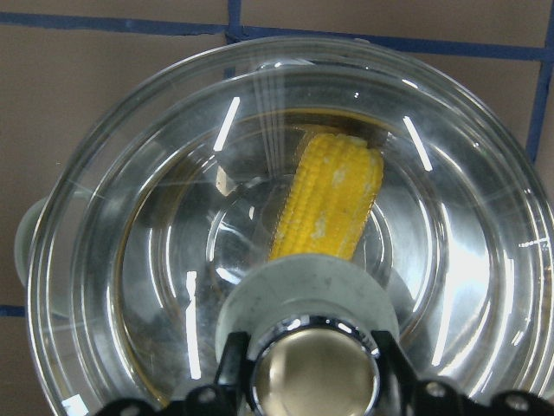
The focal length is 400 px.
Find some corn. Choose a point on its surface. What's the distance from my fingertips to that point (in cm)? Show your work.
Where the fingertips would meet: at (309, 355), depth: about 16.0 cm
Corn: at (333, 204), depth: about 22.9 cm
Forward = object depth - fingertip depth = 22.9 - 16.0 = 6.9 cm
Right of the fingertips: about 1.9 cm
Down from the fingertips: about -6.1 cm
Total distance = sqrt(forward^2 + right^2 + down^2) = sqrt(6.9^2 + 1.9^2 + (-6.1)^2) = 9.4 cm
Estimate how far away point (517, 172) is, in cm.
18.4
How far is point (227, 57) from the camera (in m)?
0.18
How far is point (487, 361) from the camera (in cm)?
21.2
